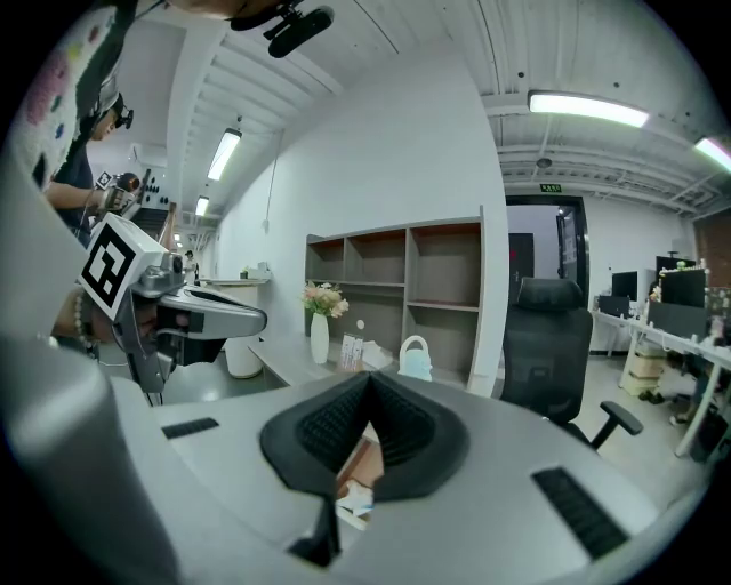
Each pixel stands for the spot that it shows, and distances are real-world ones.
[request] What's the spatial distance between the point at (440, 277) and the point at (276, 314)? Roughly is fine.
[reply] ~140 cm
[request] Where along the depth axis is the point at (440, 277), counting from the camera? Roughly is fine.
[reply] 65 cm or so.
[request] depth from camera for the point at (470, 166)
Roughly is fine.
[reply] Estimated at 55 cm.
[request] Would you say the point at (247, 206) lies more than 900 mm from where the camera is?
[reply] Yes.
